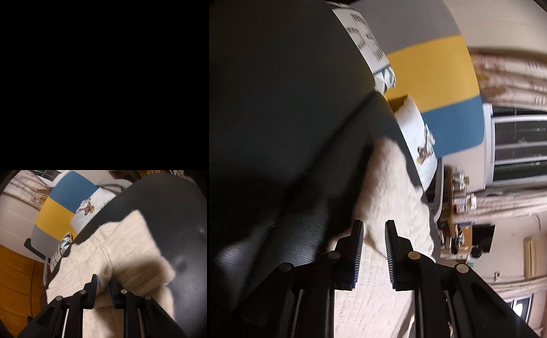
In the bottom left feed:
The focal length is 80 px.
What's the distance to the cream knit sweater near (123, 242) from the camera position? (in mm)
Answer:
Around 148 mm.
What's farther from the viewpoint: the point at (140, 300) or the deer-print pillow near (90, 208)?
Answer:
The deer-print pillow near (90, 208) is further away.
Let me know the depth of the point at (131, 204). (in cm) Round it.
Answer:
Maybe 18 cm.
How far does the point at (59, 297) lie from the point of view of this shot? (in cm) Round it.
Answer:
Its depth is about 7 cm.
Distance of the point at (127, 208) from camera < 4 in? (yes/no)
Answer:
no
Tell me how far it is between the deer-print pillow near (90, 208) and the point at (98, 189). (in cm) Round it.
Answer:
approx 24 cm
